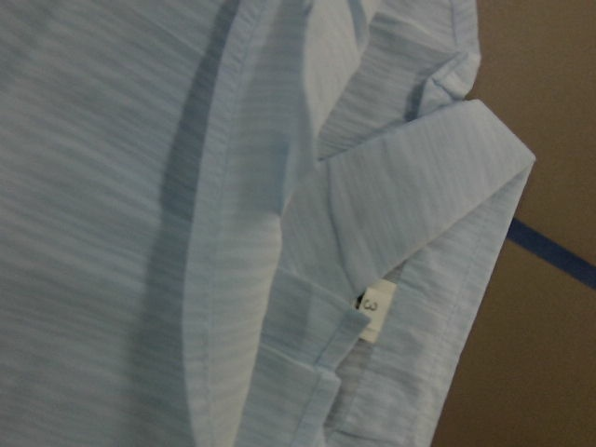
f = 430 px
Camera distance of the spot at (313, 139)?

0.161 meters.

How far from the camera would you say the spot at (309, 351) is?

0.166 meters.

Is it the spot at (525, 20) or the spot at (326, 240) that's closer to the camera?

The spot at (326, 240).

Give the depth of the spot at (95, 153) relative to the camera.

0.147 meters.

